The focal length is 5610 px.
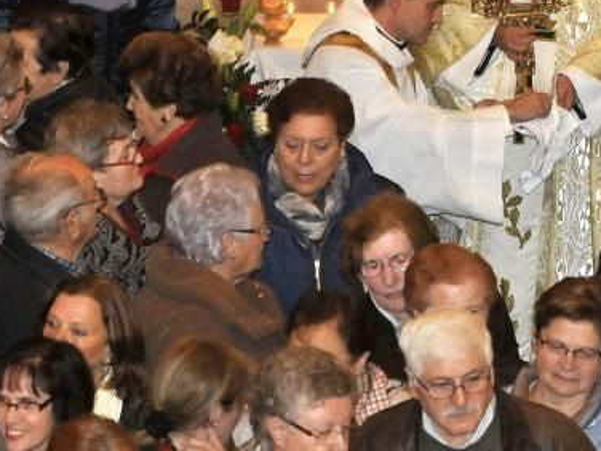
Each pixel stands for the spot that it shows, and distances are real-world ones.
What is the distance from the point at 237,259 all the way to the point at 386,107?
262cm

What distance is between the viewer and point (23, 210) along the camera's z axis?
1298 cm

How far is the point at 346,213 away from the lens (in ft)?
46.5

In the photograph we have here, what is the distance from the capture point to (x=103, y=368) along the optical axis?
12259 millimetres

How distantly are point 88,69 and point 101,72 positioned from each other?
192 centimetres

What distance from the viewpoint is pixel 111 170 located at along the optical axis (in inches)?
546

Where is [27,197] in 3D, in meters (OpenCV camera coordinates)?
(-0.63, -0.06, 12.99)

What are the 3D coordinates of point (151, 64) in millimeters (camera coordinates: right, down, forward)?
(-386, -415, 14496)

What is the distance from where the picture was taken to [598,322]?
1207cm

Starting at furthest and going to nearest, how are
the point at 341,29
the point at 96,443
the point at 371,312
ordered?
the point at 341,29 > the point at 371,312 > the point at 96,443

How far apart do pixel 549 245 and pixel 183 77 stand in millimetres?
2634

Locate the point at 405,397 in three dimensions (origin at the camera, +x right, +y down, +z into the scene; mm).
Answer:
(235, 385, 12575)

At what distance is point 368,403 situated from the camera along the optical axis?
41.2 ft

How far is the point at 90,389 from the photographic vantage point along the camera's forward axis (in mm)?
11574

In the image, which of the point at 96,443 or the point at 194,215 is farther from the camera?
the point at 194,215

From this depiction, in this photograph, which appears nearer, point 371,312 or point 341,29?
point 371,312

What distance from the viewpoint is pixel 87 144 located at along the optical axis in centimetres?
1371

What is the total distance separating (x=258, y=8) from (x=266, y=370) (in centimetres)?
756

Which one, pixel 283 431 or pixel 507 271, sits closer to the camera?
pixel 283 431

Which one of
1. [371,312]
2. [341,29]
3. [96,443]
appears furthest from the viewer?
[341,29]

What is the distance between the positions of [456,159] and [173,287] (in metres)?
3.01

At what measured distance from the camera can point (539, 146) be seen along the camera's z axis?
16302 mm

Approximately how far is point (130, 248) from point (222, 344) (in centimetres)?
197
